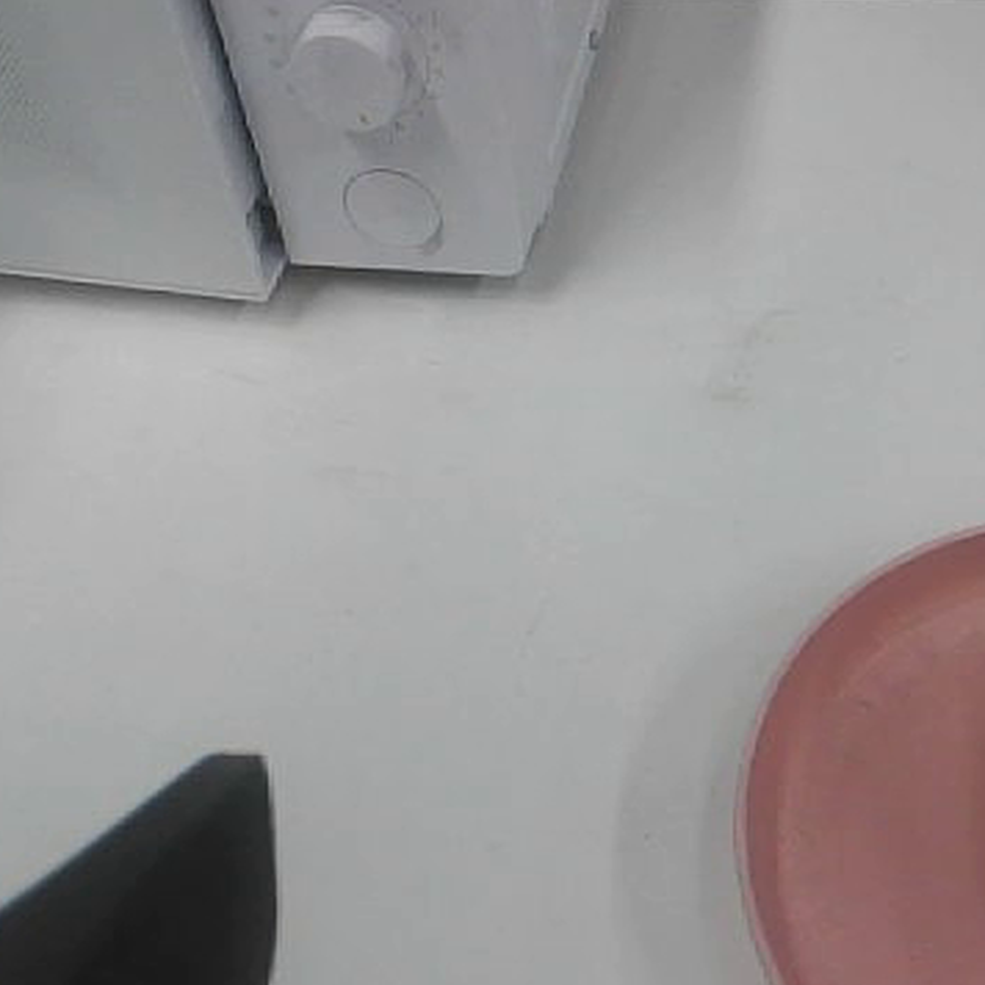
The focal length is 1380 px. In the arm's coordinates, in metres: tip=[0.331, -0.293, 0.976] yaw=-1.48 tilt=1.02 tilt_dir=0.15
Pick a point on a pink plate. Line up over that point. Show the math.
Pink plate: at (917, 792)
Where the gripper would land: below the picture
Gap right in the picture: about 0.054 m
Gap up in the picture: about 0.116 m
Picture right, in the arm's axes = (cos(yaw), sin(yaw)) = (cos(-1.48), sin(-1.48)) = (0.091, -0.996)
Picture up, in the arm's axes = (-sin(yaw), cos(yaw)) = (0.996, 0.091)
Move = gap right * picture right + gap up * picture up = 0.054 * (0.091, -0.996) + 0.116 * (0.996, 0.091) = (0.120, -0.043) m
New position = tip + move = (0.331, -0.293) + (0.120, -0.043) = (0.451, -0.336) m
Length of the move = sqrt(0.120^2 + (-0.043)^2) = 0.127 m
Lined up before the move (within 0.02 m)? 0.127 >= 0.02, so no
